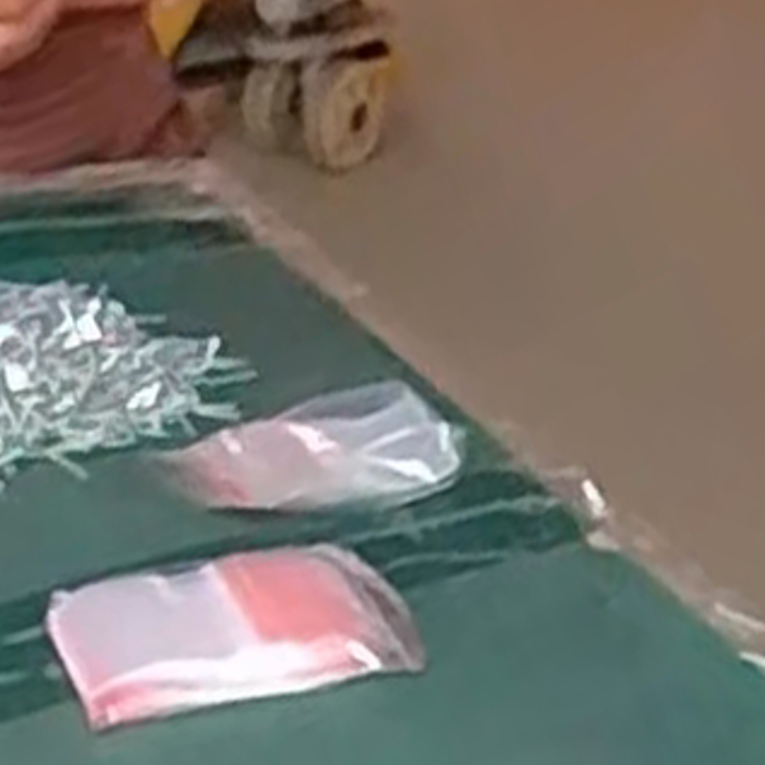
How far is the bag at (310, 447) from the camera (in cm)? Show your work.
Endpoints: (180, 497), (456, 429)
Real span ≈ 11.1 cm
Apparent span = √((456 − 180)² + (497 − 429)²) = 284 px
Focal length ≈ 1930 px
Depth = focal length × real span / apparent span = 1930 × 11.1 / 284 = 75.4 cm
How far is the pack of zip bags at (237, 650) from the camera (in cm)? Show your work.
Endpoints: (61, 665), (403, 599)
Real span ≈ 11.6 cm
Apparent span = √((403 − 61)² + (665 − 599)²) = 348 px
Depth = focal length × real span / apparent span = 1930 × 11.6 / 348 = 64.3 cm
